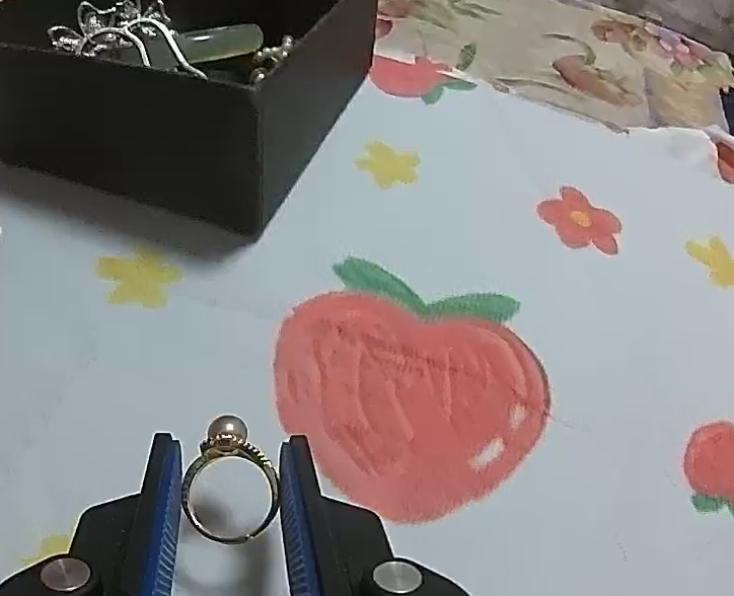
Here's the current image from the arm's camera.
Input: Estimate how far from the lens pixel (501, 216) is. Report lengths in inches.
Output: 9 inches
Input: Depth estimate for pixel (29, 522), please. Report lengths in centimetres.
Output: 13 centimetres
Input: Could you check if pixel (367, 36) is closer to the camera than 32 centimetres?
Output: yes
